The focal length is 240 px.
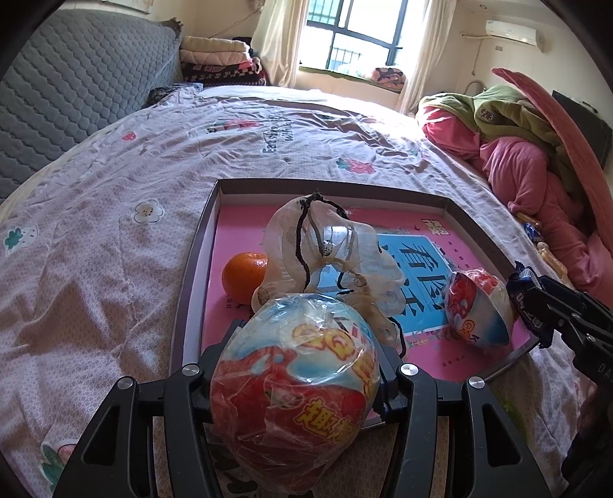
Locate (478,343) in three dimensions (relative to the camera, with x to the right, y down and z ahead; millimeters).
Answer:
(121, 55, 123)

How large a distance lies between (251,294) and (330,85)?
285.7 cm

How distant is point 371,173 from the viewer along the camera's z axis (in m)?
0.356

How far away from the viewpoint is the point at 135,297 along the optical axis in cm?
14.1

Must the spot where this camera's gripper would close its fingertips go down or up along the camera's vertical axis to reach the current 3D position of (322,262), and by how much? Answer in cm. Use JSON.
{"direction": "up", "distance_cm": 3.5}

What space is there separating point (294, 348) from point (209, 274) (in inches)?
4.64

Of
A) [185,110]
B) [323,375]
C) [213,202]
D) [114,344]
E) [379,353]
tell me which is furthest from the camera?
[185,110]

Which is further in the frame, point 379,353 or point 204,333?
point 204,333

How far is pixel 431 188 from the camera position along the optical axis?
1.236 ft

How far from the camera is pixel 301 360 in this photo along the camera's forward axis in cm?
6.9

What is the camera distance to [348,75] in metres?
2.052

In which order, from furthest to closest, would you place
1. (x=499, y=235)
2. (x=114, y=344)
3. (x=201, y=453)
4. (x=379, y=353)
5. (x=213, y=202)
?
1. (x=499, y=235)
2. (x=213, y=202)
3. (x=114, y=344)
4. (x=379, y=353)
5. (x=201, y=453)

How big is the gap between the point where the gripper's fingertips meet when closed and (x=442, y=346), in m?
0.106

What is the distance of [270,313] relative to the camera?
9.0cm

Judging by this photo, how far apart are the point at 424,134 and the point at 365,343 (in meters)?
0.973

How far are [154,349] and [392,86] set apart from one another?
318.5cm

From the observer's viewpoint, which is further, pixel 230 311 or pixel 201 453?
pixel 230 311

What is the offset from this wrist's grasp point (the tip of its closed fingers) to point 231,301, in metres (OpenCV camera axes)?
(-0.047, -0.009, 0.022)

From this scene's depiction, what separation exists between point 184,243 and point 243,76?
174.2 cm

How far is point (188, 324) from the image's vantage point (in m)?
0.118

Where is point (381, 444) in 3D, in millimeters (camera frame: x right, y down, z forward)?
(43, 99, 95)

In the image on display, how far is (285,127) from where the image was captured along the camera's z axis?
1.457ft

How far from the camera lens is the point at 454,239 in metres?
0.251

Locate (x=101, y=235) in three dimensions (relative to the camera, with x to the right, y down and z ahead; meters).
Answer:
(-0.190, -0.026, 0.161)

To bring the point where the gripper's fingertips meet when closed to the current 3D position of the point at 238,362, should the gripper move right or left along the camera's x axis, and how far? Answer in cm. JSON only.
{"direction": "left", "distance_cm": 2.1}

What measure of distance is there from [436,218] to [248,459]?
1.056 feet

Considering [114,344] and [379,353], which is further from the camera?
[114,344]
